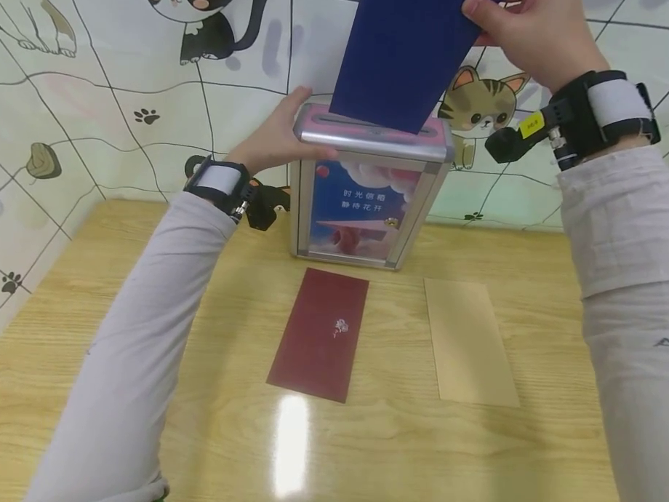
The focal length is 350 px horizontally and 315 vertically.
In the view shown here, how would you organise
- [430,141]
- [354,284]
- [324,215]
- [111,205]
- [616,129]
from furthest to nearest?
1. [111,205]
2. [354,284]
3. [324,215]
4. [430,141]
5. [616,129]

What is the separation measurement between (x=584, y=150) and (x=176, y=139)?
20.03 inches

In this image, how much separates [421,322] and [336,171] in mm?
290

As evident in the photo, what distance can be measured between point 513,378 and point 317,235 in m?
0.365

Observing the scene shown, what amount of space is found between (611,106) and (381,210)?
28.1cm

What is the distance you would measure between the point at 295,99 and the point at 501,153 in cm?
23.7

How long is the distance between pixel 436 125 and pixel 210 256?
32.6 centimetres

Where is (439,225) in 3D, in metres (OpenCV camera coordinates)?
(0.213, -0.057, 0.713)

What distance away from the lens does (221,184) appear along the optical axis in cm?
32.9

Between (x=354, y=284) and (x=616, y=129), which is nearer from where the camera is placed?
(x=616, y=129)

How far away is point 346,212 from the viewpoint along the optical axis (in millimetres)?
500

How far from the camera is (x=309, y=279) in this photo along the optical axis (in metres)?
0.579

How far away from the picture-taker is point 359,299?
1.838ft

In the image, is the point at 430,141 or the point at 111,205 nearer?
the point at 430,141

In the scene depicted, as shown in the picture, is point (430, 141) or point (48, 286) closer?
point (430, 141)

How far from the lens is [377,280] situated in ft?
1.942

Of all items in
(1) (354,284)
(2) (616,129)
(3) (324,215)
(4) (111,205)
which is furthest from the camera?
(4) (111,205)

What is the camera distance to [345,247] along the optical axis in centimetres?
56.8

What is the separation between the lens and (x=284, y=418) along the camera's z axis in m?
0.429

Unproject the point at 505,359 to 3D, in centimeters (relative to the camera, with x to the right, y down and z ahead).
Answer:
(25.0, 17.6, 51.8)

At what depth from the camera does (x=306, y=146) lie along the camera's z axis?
1.229ft

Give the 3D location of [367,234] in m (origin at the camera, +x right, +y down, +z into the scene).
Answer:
(0.050, -0.029, 0.536)

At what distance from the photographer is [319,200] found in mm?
486
